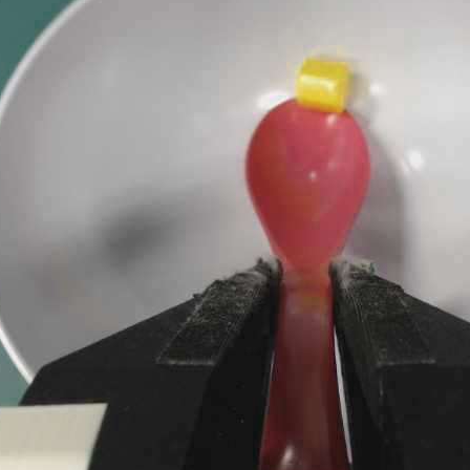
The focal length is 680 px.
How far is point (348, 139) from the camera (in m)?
0.20
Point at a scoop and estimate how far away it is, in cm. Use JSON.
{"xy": [307, 195], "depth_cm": 19.1}
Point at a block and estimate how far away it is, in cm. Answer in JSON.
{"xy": [322, 83], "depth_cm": 20.0}
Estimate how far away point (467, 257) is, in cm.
19.8
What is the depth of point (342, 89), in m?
0.20
